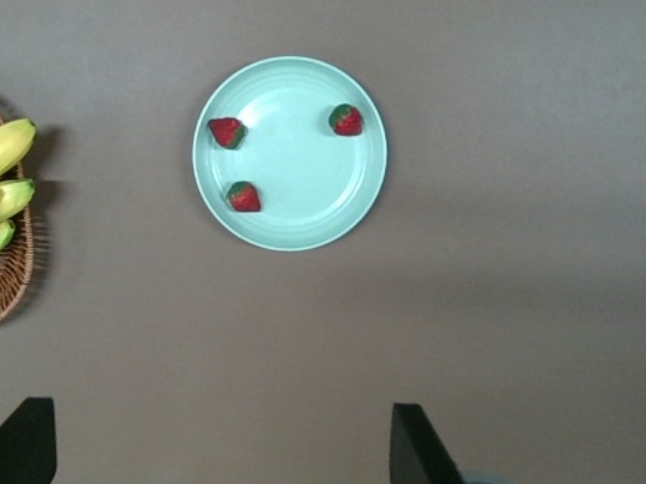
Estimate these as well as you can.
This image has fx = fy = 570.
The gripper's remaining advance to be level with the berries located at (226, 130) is 16.8 inches.
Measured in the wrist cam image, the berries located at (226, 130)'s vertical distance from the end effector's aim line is 4.6 inches up.
